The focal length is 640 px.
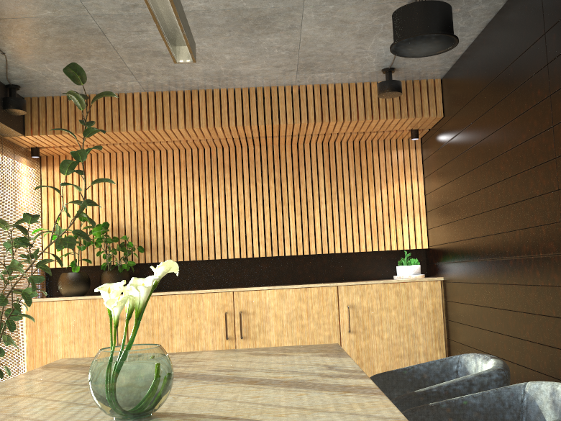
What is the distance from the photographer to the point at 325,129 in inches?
293

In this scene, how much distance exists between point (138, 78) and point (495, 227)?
3.84m

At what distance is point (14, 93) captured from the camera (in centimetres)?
667

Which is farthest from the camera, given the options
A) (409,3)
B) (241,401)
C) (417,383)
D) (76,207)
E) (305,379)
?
(76,207)

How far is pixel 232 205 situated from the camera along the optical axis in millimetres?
8141

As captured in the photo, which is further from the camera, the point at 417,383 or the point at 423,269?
the point at 423,269

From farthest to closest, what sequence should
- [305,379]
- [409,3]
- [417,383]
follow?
[409,3] → [417,383] → [305,379]

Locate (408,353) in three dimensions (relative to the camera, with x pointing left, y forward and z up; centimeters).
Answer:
(-149, 736, -167)

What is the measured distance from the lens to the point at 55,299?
7.39 m

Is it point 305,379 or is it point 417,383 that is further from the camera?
point 417,383

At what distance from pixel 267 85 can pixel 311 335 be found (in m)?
2.90

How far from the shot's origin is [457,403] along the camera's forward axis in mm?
2513

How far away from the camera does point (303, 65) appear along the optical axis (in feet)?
21.3

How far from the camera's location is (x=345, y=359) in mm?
3392

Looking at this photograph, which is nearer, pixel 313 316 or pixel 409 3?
pixel 409 3

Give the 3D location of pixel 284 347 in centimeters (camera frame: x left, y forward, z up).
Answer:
(-3, 413, -89)

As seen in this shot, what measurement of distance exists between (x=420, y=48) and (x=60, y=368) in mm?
3341

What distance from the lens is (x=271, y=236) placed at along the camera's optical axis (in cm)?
830

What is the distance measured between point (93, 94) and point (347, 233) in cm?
347

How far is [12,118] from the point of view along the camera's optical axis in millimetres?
6777

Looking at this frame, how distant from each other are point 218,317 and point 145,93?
8.73 feet

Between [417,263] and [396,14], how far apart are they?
3.88m

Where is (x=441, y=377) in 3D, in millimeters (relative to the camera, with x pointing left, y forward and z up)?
(-860, 3380, -893)
